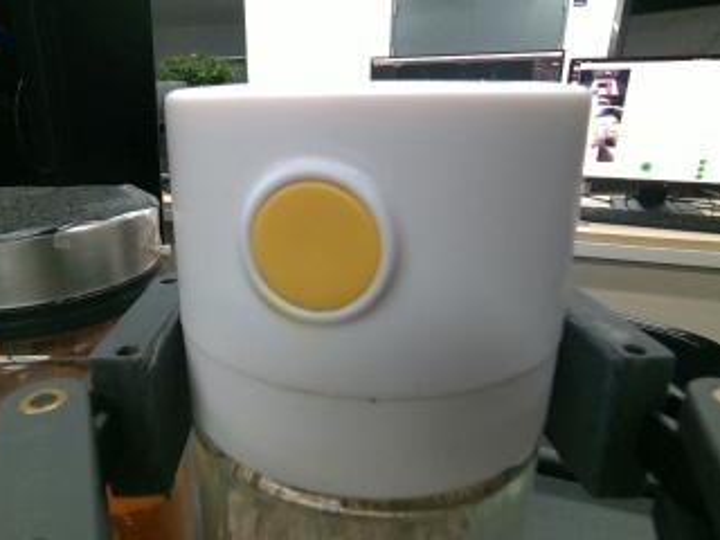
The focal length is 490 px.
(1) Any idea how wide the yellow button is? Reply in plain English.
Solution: Edge to edge, the yellow button spans 15 millimetres.
